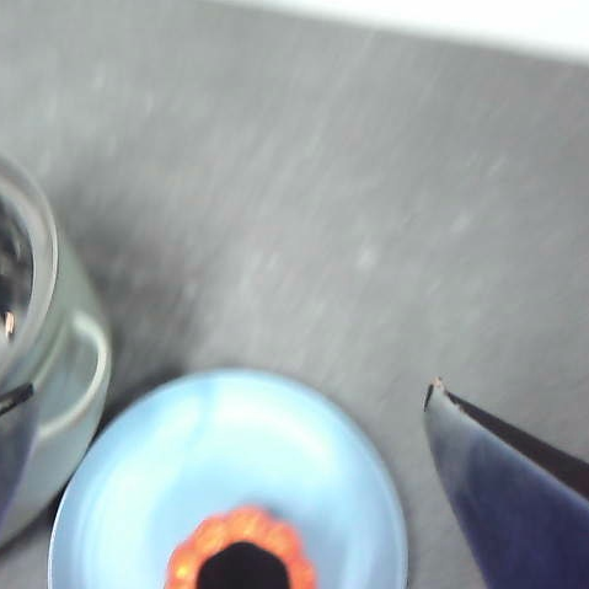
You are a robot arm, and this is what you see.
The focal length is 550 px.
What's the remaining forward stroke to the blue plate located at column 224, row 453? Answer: 18.5 cm.
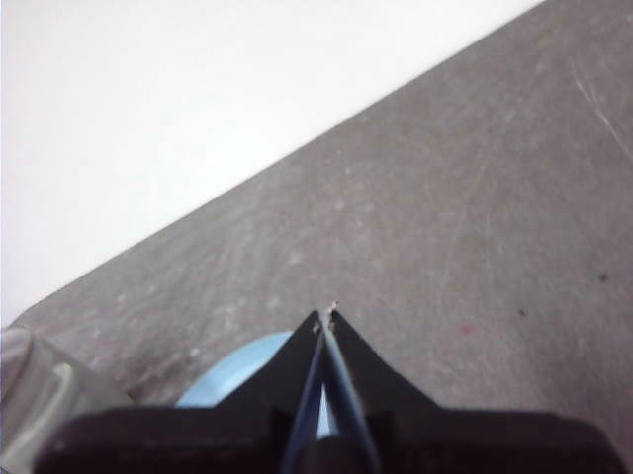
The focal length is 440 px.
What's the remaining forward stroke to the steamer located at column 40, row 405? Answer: 12.8 cm.
